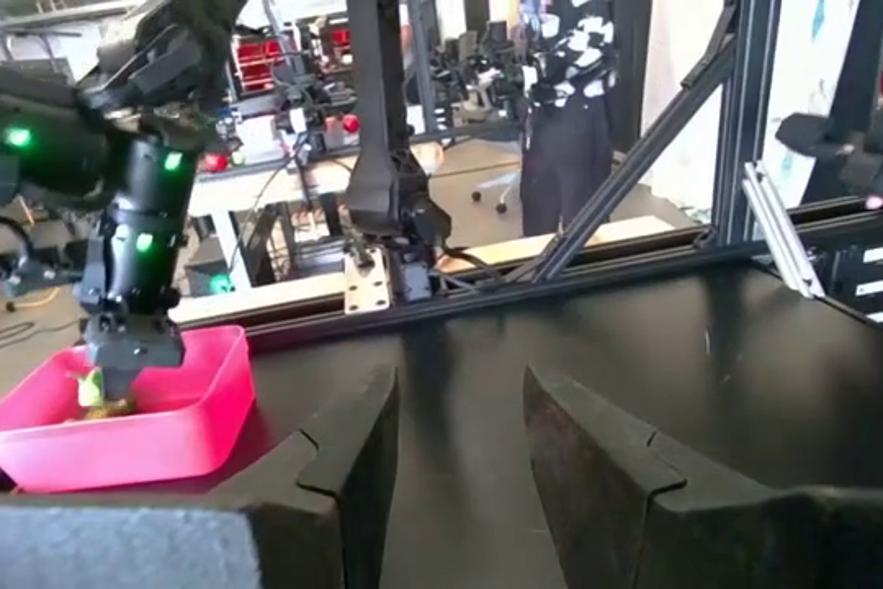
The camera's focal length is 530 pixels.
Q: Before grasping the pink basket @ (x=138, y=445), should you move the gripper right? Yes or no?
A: no
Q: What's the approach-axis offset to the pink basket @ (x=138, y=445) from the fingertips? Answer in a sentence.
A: The forward offset of the pink basket @ (x=138, y=445) from the gripper's fingertips along the gripper's pointing direction is 22.8 centimetres.
